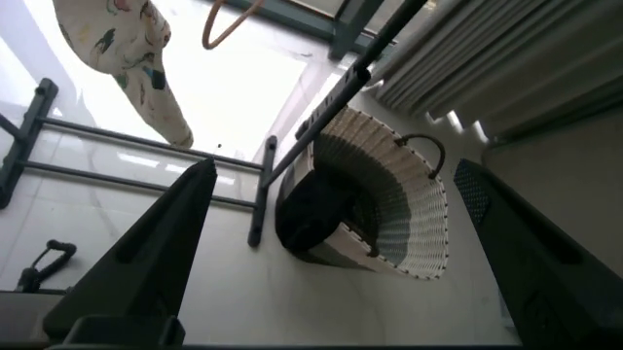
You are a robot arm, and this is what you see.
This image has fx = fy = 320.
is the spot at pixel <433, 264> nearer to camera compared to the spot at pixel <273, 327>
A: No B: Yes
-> B
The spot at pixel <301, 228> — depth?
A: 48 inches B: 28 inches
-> B
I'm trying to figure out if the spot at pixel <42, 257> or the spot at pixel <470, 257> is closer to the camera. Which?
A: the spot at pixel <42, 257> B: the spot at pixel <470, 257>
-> A
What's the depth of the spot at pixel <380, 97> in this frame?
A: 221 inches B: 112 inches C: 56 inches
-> C
